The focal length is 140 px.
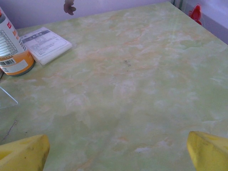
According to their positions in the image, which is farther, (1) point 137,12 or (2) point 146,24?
(1) point 137,12

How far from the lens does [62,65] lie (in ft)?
0.821

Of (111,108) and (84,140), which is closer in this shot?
(84,140)

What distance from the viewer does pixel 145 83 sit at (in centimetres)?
20.8

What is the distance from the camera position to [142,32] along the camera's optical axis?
30.2cm

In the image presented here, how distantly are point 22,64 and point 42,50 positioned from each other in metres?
0.042

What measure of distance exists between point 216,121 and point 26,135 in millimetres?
229

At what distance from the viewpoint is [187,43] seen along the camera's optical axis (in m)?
0.265

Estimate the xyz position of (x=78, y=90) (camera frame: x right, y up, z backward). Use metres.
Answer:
(-0.054, -0.007, -0.209)

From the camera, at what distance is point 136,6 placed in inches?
16.17

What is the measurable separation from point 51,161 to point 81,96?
8.6 cm

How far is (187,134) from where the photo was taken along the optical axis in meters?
0.154

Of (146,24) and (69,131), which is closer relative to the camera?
(69,131)

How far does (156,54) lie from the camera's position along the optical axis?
9.78 inches

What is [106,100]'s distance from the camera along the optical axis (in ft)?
0.634

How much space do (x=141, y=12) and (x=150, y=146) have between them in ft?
1.125

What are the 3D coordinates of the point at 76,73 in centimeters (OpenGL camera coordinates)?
(-6.4, 2.0, -23.2)
